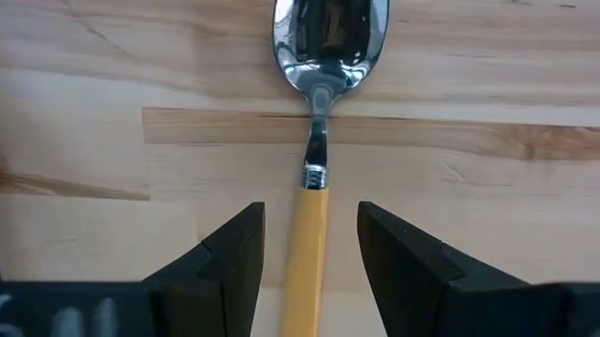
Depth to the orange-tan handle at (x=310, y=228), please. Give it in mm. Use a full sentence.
The scene depth at the orange-tan handle at (x=310, y=228) is 143 mm.
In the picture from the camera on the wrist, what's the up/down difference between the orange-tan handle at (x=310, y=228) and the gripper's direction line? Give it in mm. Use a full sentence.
According to the wrist camera, the orange-tan handle at (x=310, y=228) sits relative to the claw's center line at 21 mm down.
